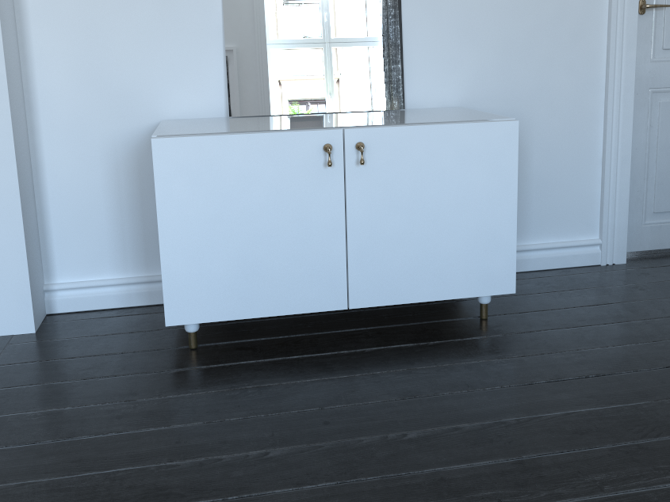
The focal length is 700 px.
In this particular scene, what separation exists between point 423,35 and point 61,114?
1432 mm

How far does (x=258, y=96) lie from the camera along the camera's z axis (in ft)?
8.65

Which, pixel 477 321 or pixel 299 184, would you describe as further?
pixel 477 321

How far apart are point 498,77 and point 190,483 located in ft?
6.47

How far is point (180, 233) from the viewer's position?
2.21 metres

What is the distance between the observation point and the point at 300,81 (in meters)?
2.65

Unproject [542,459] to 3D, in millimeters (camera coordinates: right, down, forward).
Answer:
(499, 498, 1739)

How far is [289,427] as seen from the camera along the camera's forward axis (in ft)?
6.30

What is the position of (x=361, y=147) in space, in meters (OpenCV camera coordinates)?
(0.09, -0.33, 2.20)

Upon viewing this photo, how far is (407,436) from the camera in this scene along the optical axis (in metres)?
1.85

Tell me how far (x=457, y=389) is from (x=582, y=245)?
4.32 feet

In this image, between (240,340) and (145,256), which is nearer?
(240,340)

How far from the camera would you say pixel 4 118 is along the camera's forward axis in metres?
2.36

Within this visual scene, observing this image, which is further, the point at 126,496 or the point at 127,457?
the point at 127,457

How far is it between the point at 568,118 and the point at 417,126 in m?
1.01

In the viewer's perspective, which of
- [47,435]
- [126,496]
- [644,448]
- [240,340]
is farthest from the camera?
[240,340]

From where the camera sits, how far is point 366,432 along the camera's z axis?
1.88 metres

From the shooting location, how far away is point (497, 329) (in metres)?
2.48

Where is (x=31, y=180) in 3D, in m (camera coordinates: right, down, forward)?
(-1.13, -0.26, 2.60)

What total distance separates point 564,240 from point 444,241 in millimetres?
959

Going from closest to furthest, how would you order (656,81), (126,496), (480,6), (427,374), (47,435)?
(126,496) < (47,435) < (427,374) < (480,6) < (656,81)

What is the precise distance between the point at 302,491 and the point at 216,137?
3.49 feet

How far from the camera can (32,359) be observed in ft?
7.77
